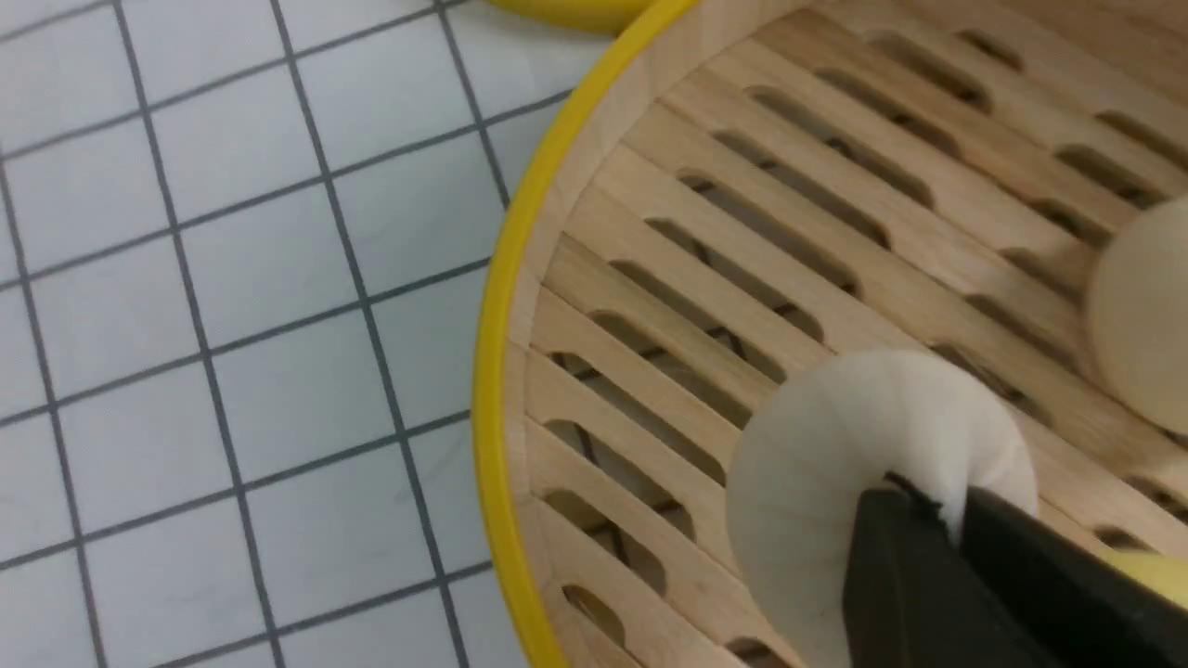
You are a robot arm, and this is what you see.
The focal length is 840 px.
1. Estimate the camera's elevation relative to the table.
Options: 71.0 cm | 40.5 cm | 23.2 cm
23.2 cm
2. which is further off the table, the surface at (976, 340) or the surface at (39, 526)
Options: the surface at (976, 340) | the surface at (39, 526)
the surface at (976, 340)
